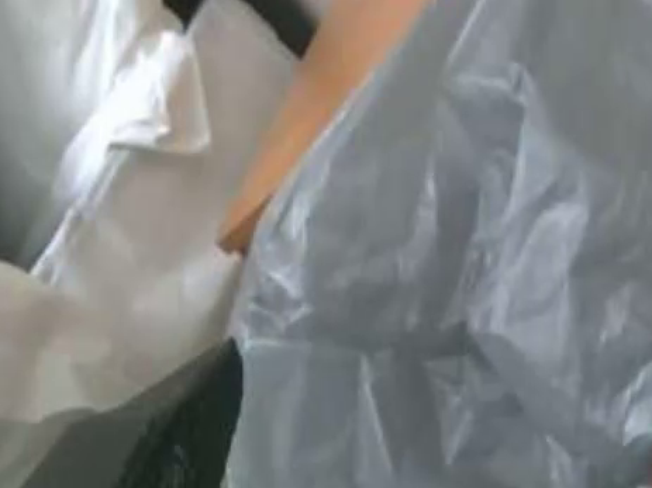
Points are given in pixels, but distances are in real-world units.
**Question:** I want to know how far the spot at (38,272) is from the spot at (151,342). Round it.
**Answer:** 9 cm

**Question:** Going by depth from the camera, is the spot at (30,197) the nearer one relative to the spot at (68,362)?
**Answer:** no

**Question:** How far is the spot at (38,272) from where the picture was taken? Round it.
**Answer:** 58 cm

**Question:** how far away is the spot at (197,61) from the camera in this shot
Round it.
**Answer:** 70 cm

